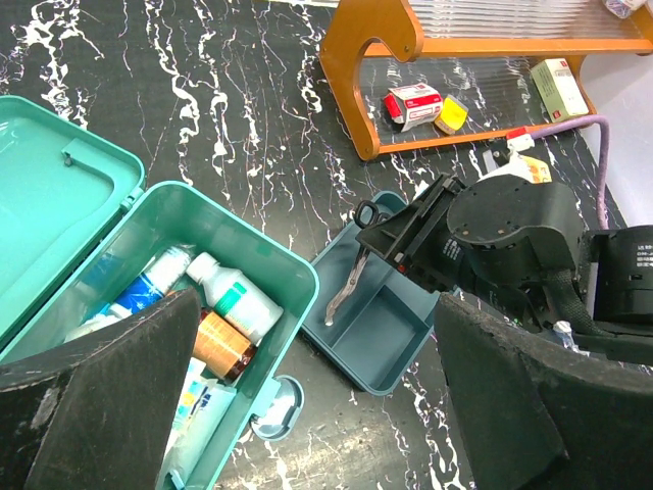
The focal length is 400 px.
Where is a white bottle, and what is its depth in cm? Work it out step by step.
Position in the image: (239, 301)
Opposite edges: (193, 260), (270, 329)
Span in the image = √((270 - 193)² + (329 - 260)²) = 103 px
True span ≈ 10.0 cm
Distance from the camera = focal length × true span / span in the image = 400 × 10.0 / 103 = 38.8 cm
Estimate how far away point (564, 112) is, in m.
0.696
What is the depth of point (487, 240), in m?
0.238
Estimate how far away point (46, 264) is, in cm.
27.7
